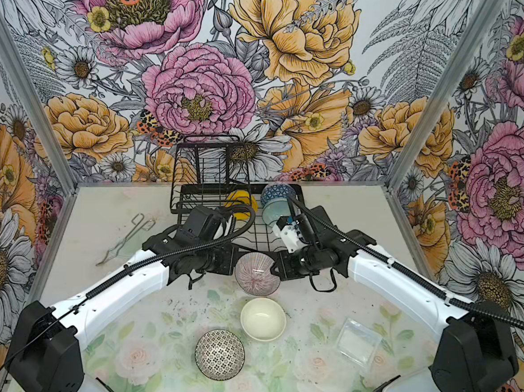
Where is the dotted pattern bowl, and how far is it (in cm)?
(220, 349), 84.7 cm
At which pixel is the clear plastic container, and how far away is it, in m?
(356, 342), 0.877 m
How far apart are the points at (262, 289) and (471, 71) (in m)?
0.799
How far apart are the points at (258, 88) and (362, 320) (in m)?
0.715
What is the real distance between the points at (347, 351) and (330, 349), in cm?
4.2
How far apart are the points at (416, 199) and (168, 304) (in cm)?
89.4
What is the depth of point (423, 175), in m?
1.109
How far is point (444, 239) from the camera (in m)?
1.009
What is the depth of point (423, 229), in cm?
111.2
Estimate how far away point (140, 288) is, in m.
0.527
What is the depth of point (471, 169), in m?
0.900
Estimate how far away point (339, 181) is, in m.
1.293
